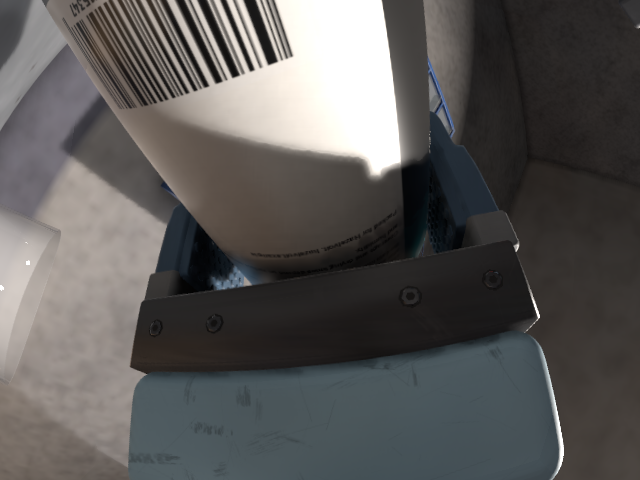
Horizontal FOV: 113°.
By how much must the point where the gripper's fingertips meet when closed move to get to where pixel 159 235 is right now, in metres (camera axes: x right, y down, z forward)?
(-0.222, 0.022, 0.284)

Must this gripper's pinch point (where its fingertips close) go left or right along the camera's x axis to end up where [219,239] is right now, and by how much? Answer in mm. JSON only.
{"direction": "left", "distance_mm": 25}

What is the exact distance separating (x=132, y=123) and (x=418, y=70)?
55 mm

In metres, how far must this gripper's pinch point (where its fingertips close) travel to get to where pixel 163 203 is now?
0.349

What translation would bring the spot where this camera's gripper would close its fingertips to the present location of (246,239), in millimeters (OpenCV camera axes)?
(-16, 28, -55)

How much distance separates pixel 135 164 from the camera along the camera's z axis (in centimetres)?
36.1

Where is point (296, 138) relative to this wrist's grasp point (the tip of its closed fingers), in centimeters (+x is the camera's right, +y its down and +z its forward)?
(-0.3, 1.2, -7.9)

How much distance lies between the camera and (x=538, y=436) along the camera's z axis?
1.57 inches

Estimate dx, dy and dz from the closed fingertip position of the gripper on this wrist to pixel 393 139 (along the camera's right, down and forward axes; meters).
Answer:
(0.015, 0.009, -0.069)

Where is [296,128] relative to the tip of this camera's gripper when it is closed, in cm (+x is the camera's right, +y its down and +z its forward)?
(-0.3, 1.1, -8.0)

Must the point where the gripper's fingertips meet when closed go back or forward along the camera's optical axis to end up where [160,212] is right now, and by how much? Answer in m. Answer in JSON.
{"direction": "forward", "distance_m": 0.276}

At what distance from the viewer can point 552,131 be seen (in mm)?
1389

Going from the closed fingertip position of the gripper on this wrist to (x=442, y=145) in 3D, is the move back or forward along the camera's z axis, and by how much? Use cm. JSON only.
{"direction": "back", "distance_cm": 3.5}

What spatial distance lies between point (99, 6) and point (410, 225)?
85mm

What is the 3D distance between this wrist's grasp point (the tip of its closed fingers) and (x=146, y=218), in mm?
352

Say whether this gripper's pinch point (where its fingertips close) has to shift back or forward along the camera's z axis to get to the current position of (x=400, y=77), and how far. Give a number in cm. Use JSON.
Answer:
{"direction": "back", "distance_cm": 7.7}

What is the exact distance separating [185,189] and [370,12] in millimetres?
48

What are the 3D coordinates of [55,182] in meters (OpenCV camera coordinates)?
(-0.316, -0.069, 0.294)

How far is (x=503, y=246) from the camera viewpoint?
6.3cm

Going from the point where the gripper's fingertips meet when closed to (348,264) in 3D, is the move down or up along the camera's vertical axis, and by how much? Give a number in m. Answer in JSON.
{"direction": "down", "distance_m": 0.035}
